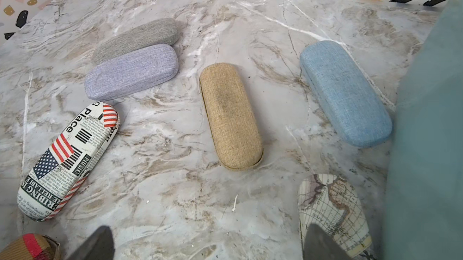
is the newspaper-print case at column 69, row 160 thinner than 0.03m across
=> No.
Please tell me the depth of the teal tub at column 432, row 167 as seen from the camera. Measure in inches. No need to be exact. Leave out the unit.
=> 7
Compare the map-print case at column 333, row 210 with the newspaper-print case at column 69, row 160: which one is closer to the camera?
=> map-print case
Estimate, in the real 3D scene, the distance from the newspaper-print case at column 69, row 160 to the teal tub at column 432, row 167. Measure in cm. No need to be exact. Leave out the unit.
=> 38
